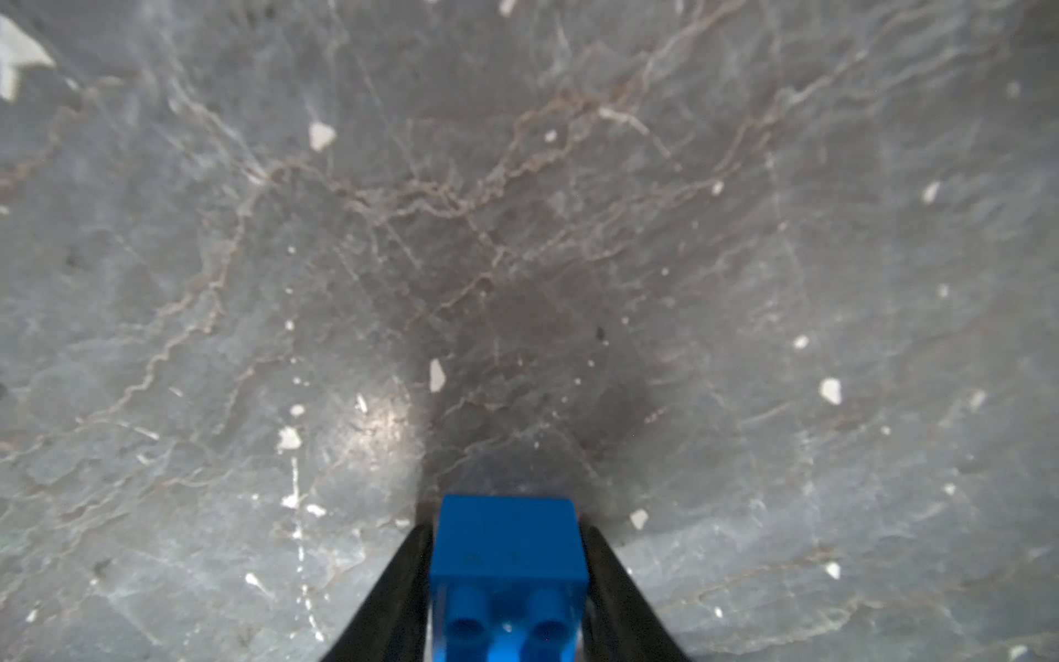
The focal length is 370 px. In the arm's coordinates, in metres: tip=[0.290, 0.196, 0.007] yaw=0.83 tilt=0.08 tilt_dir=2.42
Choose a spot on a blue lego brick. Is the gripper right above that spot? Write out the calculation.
Blue lego brick: at (509, 569)
Going straight down, the gripper lands at: (512, 543)
Offset right in the image ≈ -0.001 m
Offset up in the image ≈ 0.014 m (measured parallel to the ground, though from here the point appears below the landing spot)
Image right, in the arm's axes = (cos(yaw), sin(yaw)) = (cos(0.83), sin(0.83)) = (0.675, 0.738)
Image up, in the arm's axes = (-sin(yaw), cos(yaw)) = (-0.738, 0.675)
Move = offset right * image right + offset up * image up = -0.001 * (0.675, 0.738) + 0.014 * (-0.738, 0.675) = (-0.011, 0.009) m
Goal = tip + move = (0.290, 0.196) + (-0.011, 0.009) = (0.279, 0.205) m
Distance to move = sqrt((-0.011)^2 + 0.009^2) = 0.014 m
Lined up (within 0.02 m)? 0.014 < 0.02, so yes
